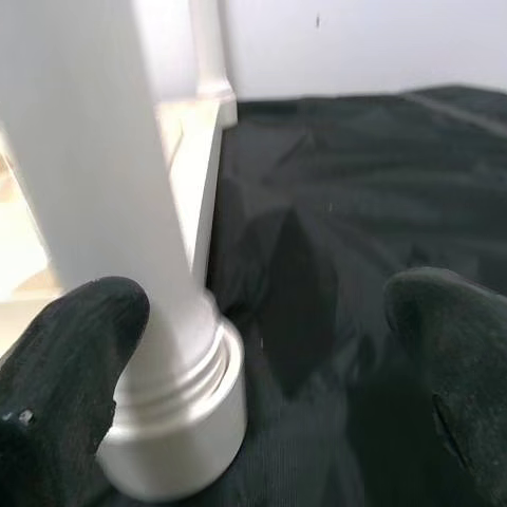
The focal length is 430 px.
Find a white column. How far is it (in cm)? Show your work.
Position in the image: (213, 85)
Opposite edges: (196, 65), (224, 60)
Size in the image = sqrt((224 - 196)**2 + (65 - 60)**2) = 28 px
Actual size ~ 3.4 cm
Depth = focal length * actual size / size in the image = 430 * 3.4 / 28 = 52.2 cm
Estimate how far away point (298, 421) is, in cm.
15.8
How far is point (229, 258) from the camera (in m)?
0.267
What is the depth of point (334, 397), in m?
0.167
